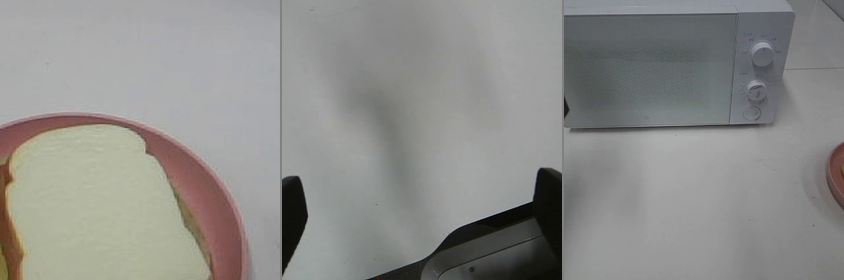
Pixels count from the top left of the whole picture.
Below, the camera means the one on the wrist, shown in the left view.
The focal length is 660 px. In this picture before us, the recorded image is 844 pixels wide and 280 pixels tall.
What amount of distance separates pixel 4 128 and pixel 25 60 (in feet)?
0.39

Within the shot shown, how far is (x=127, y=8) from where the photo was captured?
61.4 centimetres

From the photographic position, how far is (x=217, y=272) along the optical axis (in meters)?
0.40

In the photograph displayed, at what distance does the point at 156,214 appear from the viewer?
1.248 ft

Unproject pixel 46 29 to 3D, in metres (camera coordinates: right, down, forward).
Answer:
(-0.082, -0.097, 0.583)

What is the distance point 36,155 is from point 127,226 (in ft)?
0.25

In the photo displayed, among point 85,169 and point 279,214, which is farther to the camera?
point 279,214

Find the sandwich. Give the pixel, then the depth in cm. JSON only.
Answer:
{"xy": [93, 230], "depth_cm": 36.9}

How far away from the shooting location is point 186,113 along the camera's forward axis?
20.54 inches

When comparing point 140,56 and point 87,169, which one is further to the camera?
point 140,56

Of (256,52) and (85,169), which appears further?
(256,52)

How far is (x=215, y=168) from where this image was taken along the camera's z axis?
1.583 ft

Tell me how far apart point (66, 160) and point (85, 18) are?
9.04 inches

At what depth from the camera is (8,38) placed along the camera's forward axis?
57.0 centimetres

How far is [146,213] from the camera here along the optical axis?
381 millimetres

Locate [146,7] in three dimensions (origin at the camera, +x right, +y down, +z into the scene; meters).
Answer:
(0.005, -0.121, 0.618)

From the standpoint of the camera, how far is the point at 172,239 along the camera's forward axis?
37.0cm

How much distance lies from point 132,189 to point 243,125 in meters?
0.15
